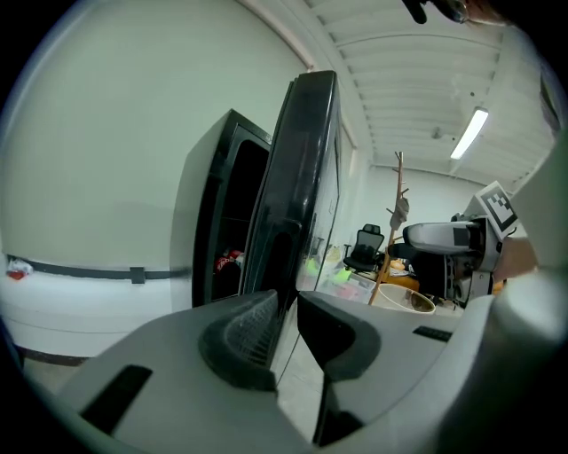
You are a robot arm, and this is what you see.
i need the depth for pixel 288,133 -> 99 mm
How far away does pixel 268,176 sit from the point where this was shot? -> 102 mm
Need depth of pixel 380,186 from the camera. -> 2868 mm
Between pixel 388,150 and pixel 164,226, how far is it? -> 3866 mm
